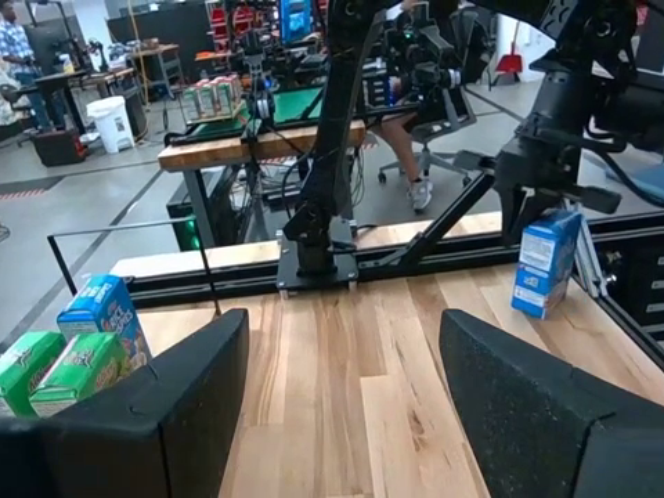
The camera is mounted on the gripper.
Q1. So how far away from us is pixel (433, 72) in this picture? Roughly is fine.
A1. Around 1.6 m.

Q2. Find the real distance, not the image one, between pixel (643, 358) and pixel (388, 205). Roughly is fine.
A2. Around 2.5 m.

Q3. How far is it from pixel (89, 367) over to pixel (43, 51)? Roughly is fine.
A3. Around 5.8 m.

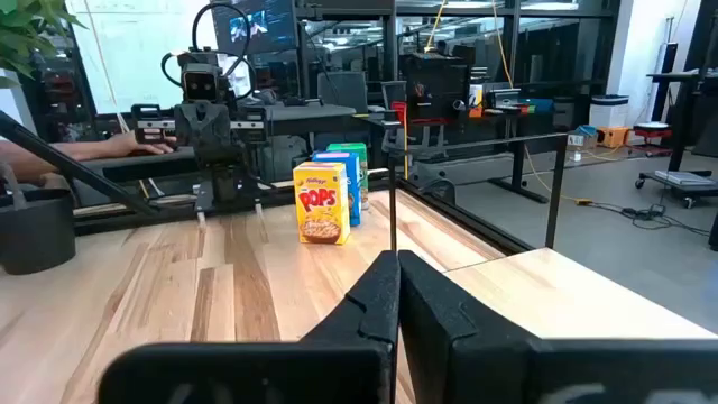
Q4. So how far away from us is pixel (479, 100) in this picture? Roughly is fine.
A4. Around 3.0 m.

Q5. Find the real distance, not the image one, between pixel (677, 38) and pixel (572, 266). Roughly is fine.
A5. Around 5.4 m.

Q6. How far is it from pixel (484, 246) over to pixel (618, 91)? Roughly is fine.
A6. Around 5.1 m.

